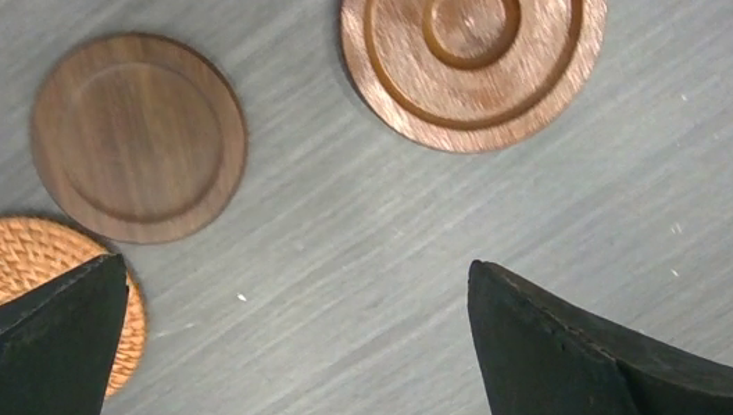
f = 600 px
> Camera-to-point at (25, 240) range?
1) 48.5 cm
2) 95.5 cm
3) 12.5 cm
4) 24.7 cm
4) 24.7 cm
> As seen in the photo, which lies farther from the camera: the point at (175, 106) or the point at (174, 374)?
1) the point at (175, 106)
2) the point at (174, 374)
2) the point at (174, 374)
> Does the point at (707, 239) appear deeper in the image than the point at (197, 151)?
1) Yes
2) No
1) Yes
> depth from camera for the point at (635, 68)
1) 180.9 cm
2) 96.4 cm
3) 27.3 cm
4) 51.3 cm
3) 27.3 cm
> In this image, is the point at (322, 34) over 10 cm away from the camera?
1) No
2) Yes
2) Yes
